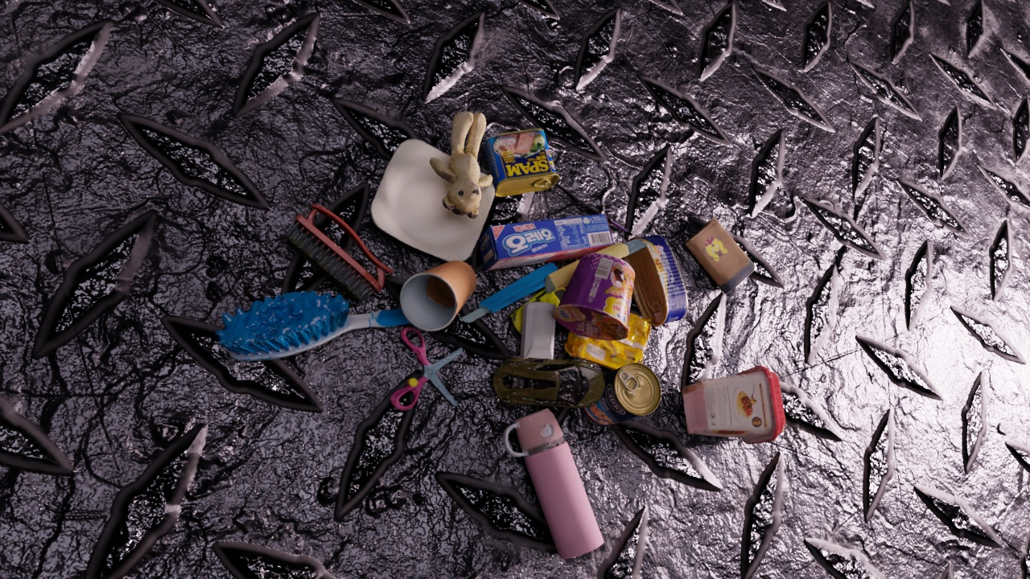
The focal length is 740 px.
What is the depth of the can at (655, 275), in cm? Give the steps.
Endpoints: (643, 236), (667, 322)
True size: about 14.2 cm
Size in pixels = sqrt((667 - 643)^2 + (322 - 236)^2) = 89 px
Distance from the camera = focal length * true size / size in pixels = 740 * 14.2 / 89 = 118.1 cm
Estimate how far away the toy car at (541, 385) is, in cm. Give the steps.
Endpoints: (492, 380), (605, 385)
True size: about 16.0 cm
Size in pixels = sqrt((605 - 492)^2 + (385 - 380)^2) = 113 px
Distance from the camera = focal length * true size / size in pixels = 740 * 16.0 / 113 = 104.8 cm
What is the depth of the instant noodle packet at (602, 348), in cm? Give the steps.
Endpoints: (567, 352), (651, 326)
True size: about 13.6 cm
Size in pixels = sqrt((651 - 567)^2 + (352 - 326)^2) = 88 px
Distance from the camera = focal length * true size / size in pixels = 740 * 13.6 / 88 = 114.4 cm
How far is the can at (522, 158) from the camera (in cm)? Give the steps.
Endpoints: (511, 131), (528, 192)
True size: about 9.9 cm
Size in pixels = sqrt((528 - 511)^2 + (192 - 131)^2) = 63 px
Distance from the camera = focal length * true size / size in pixels = 740 * 9.9 / 63 = 116.3 cm
